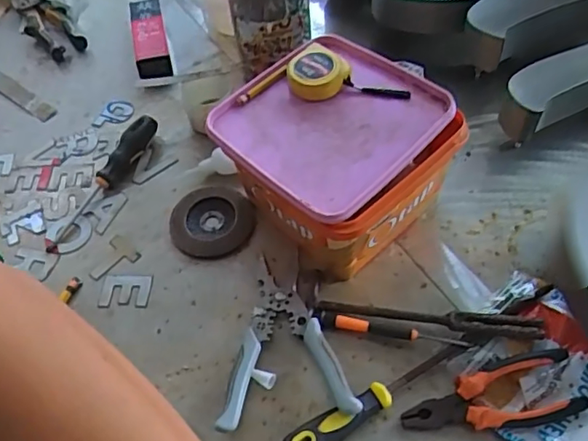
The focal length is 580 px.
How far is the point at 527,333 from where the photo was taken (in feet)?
1.76

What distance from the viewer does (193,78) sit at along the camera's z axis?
72.7cm

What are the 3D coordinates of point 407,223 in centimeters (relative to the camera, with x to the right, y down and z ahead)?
(12.6, 0.3, 63.5)

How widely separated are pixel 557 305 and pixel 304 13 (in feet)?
1.50

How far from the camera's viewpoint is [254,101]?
60.0cm

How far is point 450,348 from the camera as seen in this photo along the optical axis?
1.789 ft

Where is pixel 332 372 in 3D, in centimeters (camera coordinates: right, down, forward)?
(3.5, 13.8, 52.2)

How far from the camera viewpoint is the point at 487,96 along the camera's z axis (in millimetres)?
761

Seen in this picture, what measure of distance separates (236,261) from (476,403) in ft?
0.93

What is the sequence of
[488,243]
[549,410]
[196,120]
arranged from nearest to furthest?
[549,410] → [488,243] → [196,120]

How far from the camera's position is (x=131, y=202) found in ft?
2.25

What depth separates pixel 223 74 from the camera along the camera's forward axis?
0.74 meters

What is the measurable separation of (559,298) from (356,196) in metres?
0.23

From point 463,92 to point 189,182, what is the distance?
38.8 centimetres

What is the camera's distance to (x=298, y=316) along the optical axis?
578 millimetres

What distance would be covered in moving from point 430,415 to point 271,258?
230 millimetres

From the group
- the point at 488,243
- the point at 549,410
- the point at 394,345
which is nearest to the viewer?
the point at 549,410

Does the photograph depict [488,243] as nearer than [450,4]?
Yes

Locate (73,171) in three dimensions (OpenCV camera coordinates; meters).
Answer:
(-0.275, -0.061, 0.720)

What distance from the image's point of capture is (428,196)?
2.058 feet

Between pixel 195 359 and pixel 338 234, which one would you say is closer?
pixel 338 234

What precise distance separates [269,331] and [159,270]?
149 millimetres

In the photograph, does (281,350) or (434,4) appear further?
(434,4)
